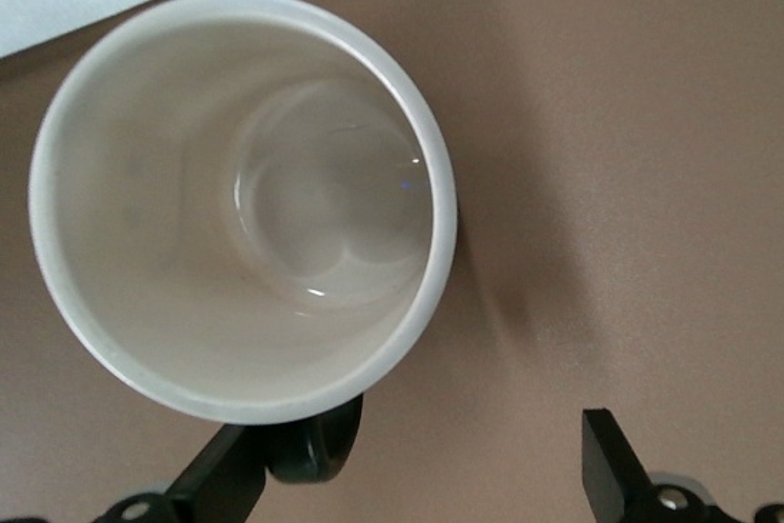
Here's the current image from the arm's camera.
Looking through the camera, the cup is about 0.20 meters away.
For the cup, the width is 0.10 meters.
